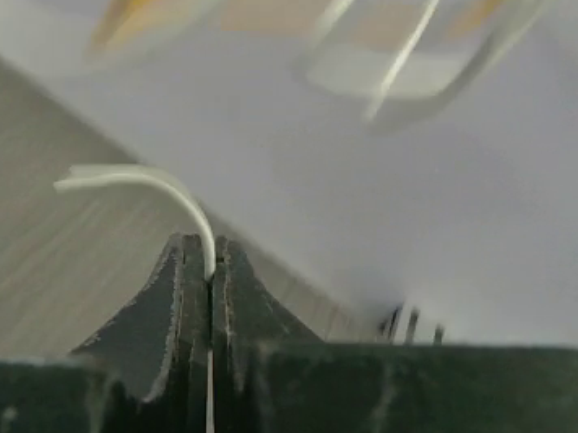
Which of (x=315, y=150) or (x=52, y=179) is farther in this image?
(x=315, y=150)

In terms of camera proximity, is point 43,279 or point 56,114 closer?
point 43,279

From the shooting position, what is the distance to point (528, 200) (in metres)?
0.578

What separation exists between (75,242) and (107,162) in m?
0.111

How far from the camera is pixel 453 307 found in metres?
0.652

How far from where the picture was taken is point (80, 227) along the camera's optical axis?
507mm

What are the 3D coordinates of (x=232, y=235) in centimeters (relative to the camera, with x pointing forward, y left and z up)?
(61.2, 5.5, -1.8)

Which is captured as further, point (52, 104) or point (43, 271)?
point (52, 104)

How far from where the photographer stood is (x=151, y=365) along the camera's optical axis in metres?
0.076

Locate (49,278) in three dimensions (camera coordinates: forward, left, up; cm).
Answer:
(46.0, 17.7, -4.6)

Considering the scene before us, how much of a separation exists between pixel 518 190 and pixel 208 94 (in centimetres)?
29.4

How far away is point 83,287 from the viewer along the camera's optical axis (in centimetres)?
46.9

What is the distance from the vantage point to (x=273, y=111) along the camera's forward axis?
1.966 ft

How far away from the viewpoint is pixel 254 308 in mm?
100

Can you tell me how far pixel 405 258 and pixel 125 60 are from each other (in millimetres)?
337

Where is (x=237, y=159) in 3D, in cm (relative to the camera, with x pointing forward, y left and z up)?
(63.3, 5.2, 5.7)

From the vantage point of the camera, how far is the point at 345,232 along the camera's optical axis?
2.109 feet

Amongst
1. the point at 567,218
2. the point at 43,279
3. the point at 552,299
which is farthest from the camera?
the point at 552,299

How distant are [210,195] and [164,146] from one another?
68 millimetres

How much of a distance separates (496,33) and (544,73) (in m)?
0.050

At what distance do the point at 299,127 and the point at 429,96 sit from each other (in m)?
0.120

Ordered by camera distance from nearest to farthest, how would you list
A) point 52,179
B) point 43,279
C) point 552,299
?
point 43,279, point 52,179, point 552,299

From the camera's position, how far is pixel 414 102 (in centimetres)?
56.2
